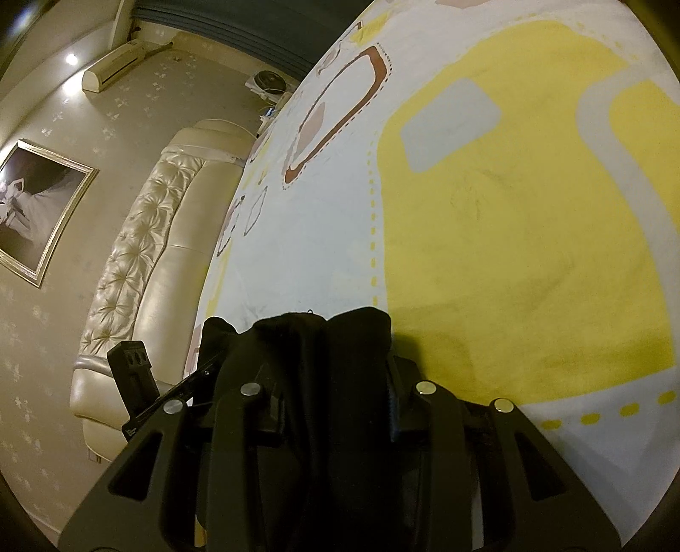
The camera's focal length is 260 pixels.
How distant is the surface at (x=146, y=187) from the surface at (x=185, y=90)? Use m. 1.389 m
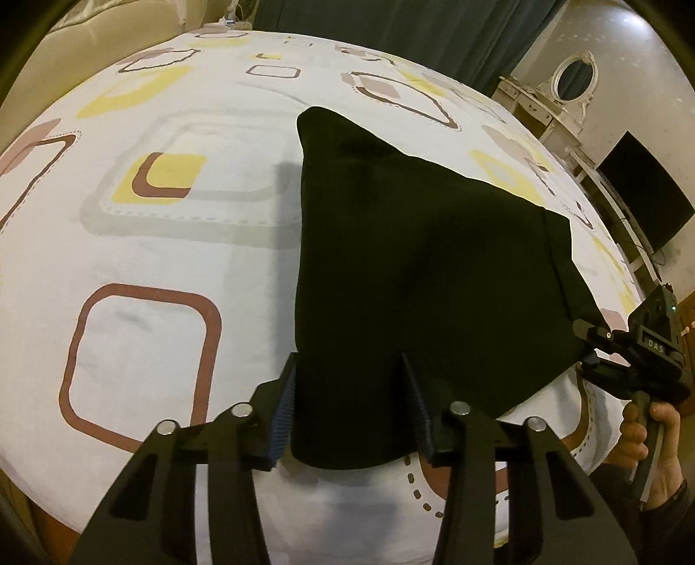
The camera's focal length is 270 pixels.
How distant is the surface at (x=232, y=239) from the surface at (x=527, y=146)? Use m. 0.978 m
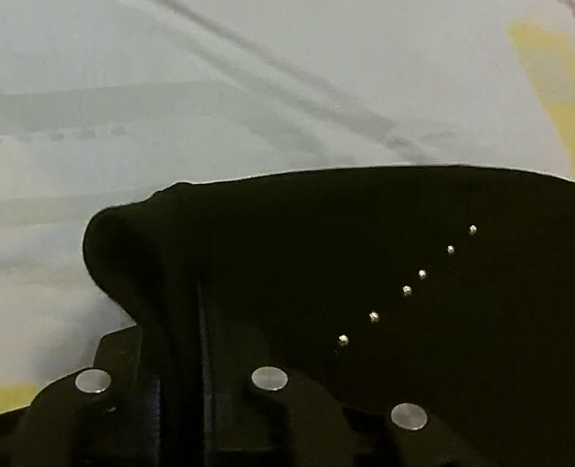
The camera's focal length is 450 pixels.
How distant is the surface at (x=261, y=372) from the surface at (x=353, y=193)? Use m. 0.085 m
